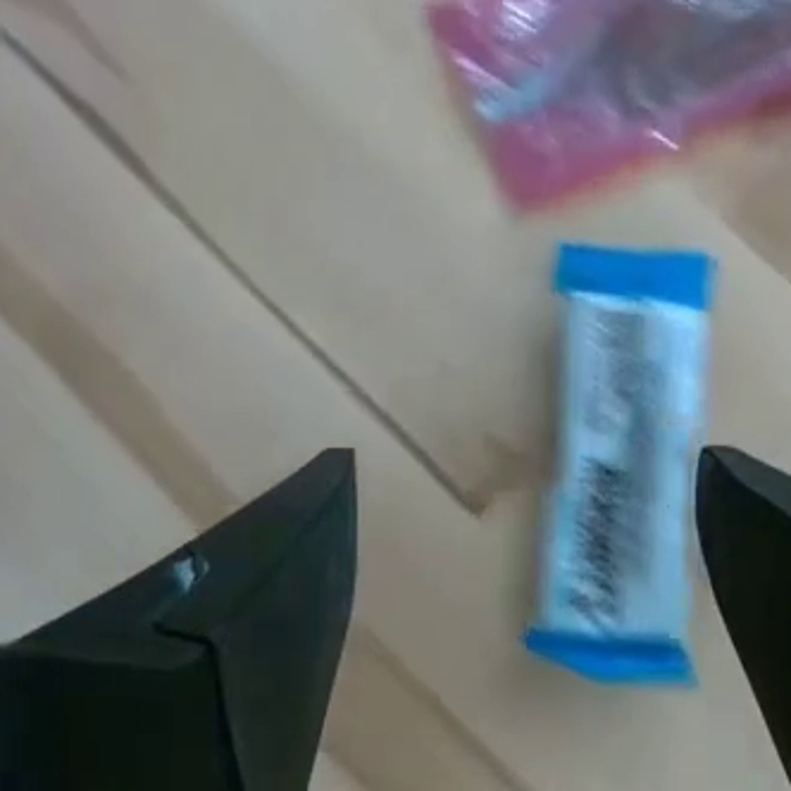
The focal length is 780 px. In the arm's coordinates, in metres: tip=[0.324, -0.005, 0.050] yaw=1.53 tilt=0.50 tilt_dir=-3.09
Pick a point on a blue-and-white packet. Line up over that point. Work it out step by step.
Blue-and-white packet: pixel (613, 611)
Spot straight below the gripper: (539, 482)
Gap right in the picture: about 0.014 m
Gap up in the picture: about -0.025 m
Picture right, in the arm's axes = (cos(yaw), sin(yaw)) = (cos(1.53), sin(1.53)) = (0.041, 0.999)
Picture up, in the arm's axes = (-sin(yaw), cos(yaw)) = (-0.999, 0.041)
Move = gap right * picture right + gap up * picture up = 0.014 * (0.041, 0.999) + (-0.025) * (-0.999, 0.041) = (0.026, 0.013) m
Goal = tip + move = (0.324, -0.005) + (0.026, 0.013) = (0.350, 0.008) m
Length of the move = sqrt(0.026^2 + 0.013^2) = 0.029 m
Lined up before moving (within 0.02 m)? 0.029 >= 0.02, so no
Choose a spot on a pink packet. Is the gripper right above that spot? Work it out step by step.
Pink packet: pixel (651, 36)
Spot straight below the gripper: (539, 482)
Gap right in the picture: about 0.028 m
Gap up in the picture: about 0.105 m
Picture right, in the arm's axes = (cos(yaw), sin(yaw)) = (cos(1.53), sin(1.53)) = (0.041, 0.999)
Picture up, in the arm's axes = (-sin(yaw), cos(yaw)) = (-0.999, 0.041)
Move = gap right * picture right + gap up * picture up = 0.028 * (0.041, 0.999) + 0.105 * (-0.999, 0.041) = (-0.104, 0.032) m
Goal = tip + move = (0.324, -0.005) + (-0.104, 0.032) = (0.220, 0.027) m
Length of the move = sqrt((-0.104)^2 + 0.032^2) = 0.109 m
Lined up (within 0.02 m)? 0.109 >= 0.02, so no
